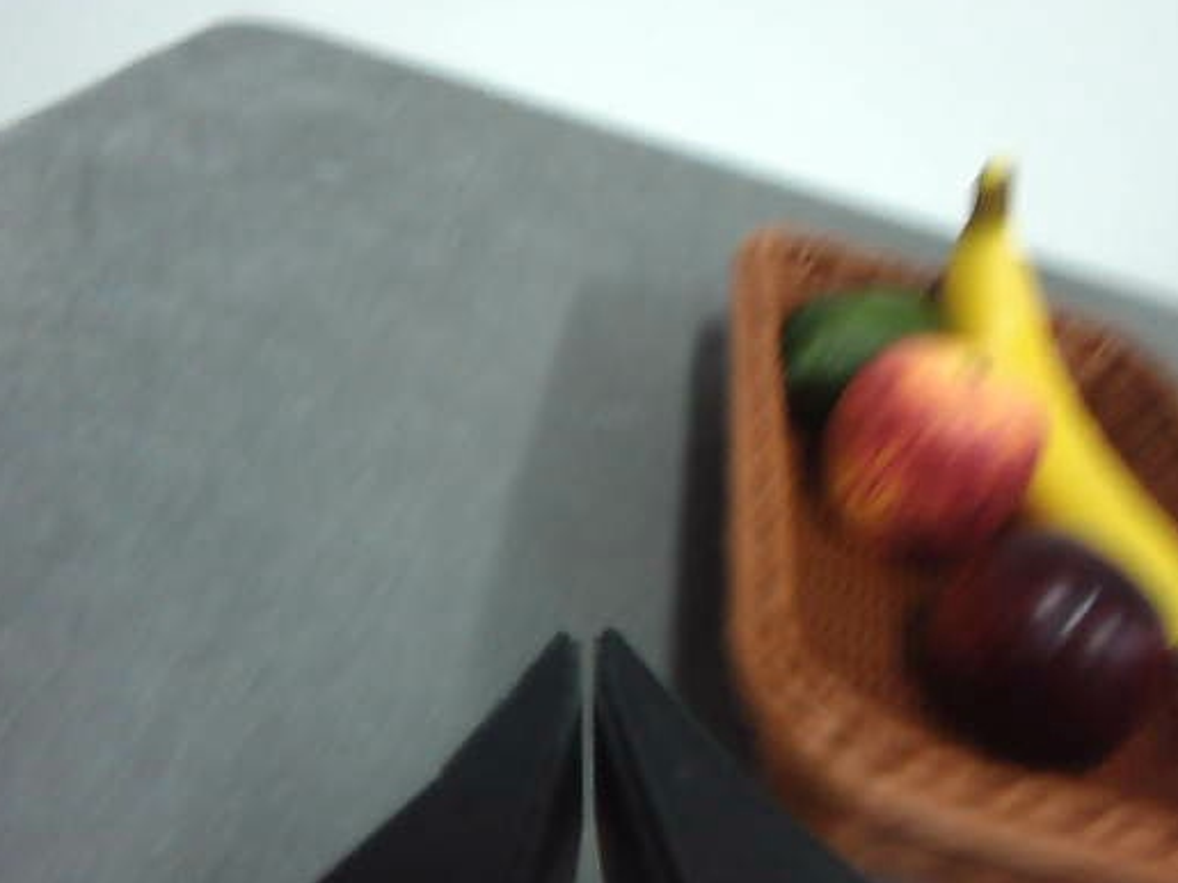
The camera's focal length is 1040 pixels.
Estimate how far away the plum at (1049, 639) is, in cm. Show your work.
Actual span: about 5.9 cm
Edge pixels: (970, 735), (1109, 568)
Span in pixels = sqrt((1109 - 970)^2 + (735 - 568)^2) = 217 px
Distance = focal length * actual span / span in pixels = 1040 * 5.9 / 217 = 28.3 cm
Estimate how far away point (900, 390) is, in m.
0.341
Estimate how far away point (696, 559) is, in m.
0.353
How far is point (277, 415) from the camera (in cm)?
35.5
